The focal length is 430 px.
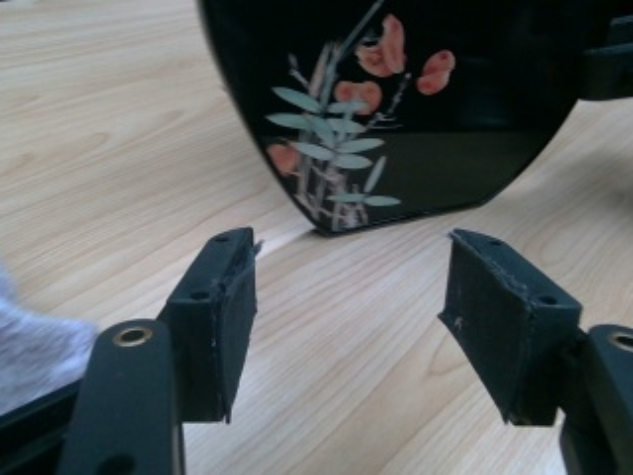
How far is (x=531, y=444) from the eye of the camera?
0.511 feet

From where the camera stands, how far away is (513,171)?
23.6cm

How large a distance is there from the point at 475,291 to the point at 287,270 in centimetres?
11.8

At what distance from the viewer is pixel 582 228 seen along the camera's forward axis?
0.247 metres

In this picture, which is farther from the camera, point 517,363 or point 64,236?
point 64,236

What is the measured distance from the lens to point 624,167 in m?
0.300

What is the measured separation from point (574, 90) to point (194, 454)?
0.755 ft

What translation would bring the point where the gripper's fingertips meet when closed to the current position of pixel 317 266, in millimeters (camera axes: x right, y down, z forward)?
(-8, 6, 89)

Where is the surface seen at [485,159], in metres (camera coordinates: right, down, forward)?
(0.087, -0.040, 0.222)

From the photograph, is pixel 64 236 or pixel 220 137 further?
pixel 220 137

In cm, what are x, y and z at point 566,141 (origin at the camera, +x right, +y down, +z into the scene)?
(18.4, -7.0, 31.6)

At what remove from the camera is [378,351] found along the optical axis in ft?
0.572

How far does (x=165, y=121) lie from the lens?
27.0cm

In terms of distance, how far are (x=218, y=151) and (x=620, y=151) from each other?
0.288 m

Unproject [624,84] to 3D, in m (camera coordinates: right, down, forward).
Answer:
(0.143, -0.071, 0.200)

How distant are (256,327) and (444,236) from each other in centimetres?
11.2

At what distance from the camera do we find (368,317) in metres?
0.186

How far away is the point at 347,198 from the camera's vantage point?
0.664ft

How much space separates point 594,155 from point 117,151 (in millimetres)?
318

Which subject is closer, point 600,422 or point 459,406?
point 600,422

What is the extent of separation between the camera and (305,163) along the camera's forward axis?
0.183m

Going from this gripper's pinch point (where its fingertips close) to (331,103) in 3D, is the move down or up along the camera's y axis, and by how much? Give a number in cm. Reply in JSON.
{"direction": "up", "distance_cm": 6.1}

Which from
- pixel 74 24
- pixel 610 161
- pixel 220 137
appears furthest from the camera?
pixel 74 24

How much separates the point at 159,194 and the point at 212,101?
0.101m

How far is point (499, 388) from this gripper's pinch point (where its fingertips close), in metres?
0.047

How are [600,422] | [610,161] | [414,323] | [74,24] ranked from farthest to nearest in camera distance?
[74,24]
[610,161]
[414,323]
[600,422]

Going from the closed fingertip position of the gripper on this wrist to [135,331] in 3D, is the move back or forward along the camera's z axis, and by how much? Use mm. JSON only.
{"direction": "back", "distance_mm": 45}
